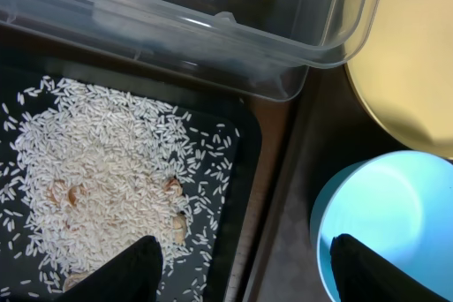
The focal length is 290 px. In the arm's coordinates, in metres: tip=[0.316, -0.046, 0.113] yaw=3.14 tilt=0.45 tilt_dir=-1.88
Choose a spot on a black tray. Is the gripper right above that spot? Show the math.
Black tray: at (215, 209)
Going straight down, the gripper lands at: (219, 190)
Error right in the picture ~ -0.002 m
Error up in the picture ~ -0.015 m
Picture right, in the arm's axes = (cos(yaw), sin(yaw)) = (cos(3.14), sin(3.14)) = (-1.000, 0.002)
Picture up, in the arm's axes = (-sin(yaw), cos(yaw)) = (-0.002, -1.000)
Move = error right * picture right + error up * picture up = -0.002 * (-1.000, 0.002) + (-0.015) * (-0.002, -1.000) = (0.002, 0.015) m
New position = tip + move = (0.316, -0.046) + (0.002, 0.015) = (0.318, -0.031) m
Length of the move = sqrt(0.002**2 + 0.015**2) = 0.015 m
Lined up (within 0.02 m)? 0.015 < 0.02, so yes
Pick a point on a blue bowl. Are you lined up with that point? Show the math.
Blue bowl: at (401, 228)
Going straight down, the gripper lands at: (219, 190)
Error right in the picture ~ 0.147 m
Error up in the picture ~ -0.033 m
Picture right, in the arm's axes = (cos(yaw), sin(yaw)) = (cos(3.14), sin(3.14)) = (-1.000, 0.002)
Picture up, in the arm's axes = (-sin(yaw), cos(yaw)) = (-0.002, -1.000)
Move = error right * picture right + error up * picture up = 0.147 * (-1.000, 0.002) + (-0.033) * (-0.002, -1.000) = (-0.147, 0.033) m
New position = tip + move = (0.316, -0.046) + (-0.147, 0.033) = (0.169, -0.013) m
Length of the move = sqrt((-0.147)**2 + 0.033**2) = 0.151 m
Lined up (within 0.02 m)? 0.151 >= 0.02, so no
